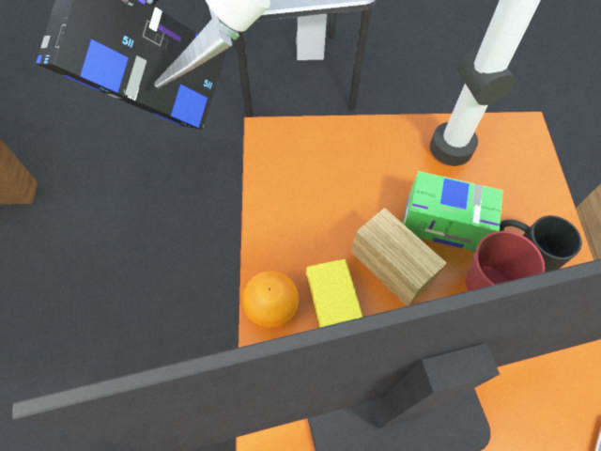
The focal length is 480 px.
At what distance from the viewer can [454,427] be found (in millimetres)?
606

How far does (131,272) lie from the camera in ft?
4.837

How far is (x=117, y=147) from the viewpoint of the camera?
1.694 meters

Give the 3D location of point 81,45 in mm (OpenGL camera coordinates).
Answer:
(-188, 155, -416)

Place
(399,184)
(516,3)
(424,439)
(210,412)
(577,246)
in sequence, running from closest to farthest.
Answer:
(210,412) < (516,3) < (424,439) < (577,246) < (399,184)

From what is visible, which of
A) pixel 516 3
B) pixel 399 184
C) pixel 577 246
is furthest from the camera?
pixel 399 184

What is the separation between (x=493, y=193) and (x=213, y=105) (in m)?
1.309

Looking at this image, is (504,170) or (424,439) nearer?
(424,439)

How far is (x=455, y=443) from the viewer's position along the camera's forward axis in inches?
23.51

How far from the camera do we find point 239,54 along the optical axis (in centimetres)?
147.7

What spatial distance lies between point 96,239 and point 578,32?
80.16 inches

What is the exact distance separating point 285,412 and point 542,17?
2.165 metres

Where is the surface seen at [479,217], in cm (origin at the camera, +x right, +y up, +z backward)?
(25.0, 1.1, -67.6)

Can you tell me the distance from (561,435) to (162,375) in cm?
57.5

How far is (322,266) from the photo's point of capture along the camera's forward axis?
2.248 ft

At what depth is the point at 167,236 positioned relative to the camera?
153.4 cm

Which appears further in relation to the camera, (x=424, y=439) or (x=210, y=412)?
(x=424, y=439)

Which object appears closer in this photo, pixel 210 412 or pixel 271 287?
pixel 210 412

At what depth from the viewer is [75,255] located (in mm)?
1500

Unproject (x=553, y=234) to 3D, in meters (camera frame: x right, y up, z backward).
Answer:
(0.369, -0.013, -0.705)

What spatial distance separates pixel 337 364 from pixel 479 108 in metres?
0.520

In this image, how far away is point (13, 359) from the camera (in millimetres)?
1348

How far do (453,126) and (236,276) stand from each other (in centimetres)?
89.5
